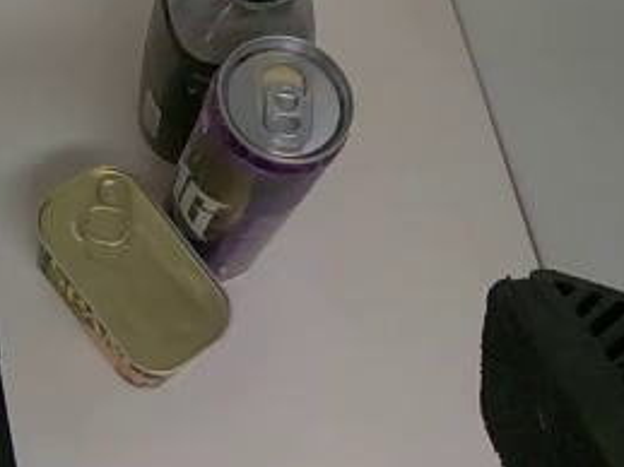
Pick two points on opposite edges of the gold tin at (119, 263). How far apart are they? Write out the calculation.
Real size ≈ 10.1 cm
Opposite edges: (60, 186), (192, 358)
Size in pixels = √((192 - 60)² + (358 - 186)²) = 217 px
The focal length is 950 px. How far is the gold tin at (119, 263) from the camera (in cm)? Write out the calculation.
Depth = focal length × real size / size in pixels = 950 × 10.1 / 217 = 44.2 cm
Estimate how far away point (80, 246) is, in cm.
43.6
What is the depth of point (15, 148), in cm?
49.5
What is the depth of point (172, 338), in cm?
43.0
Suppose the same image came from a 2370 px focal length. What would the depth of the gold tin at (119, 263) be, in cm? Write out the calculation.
Depth = focal length × real size / size in pixels = 2370 × 10.1 / 217 = 110.3 cm
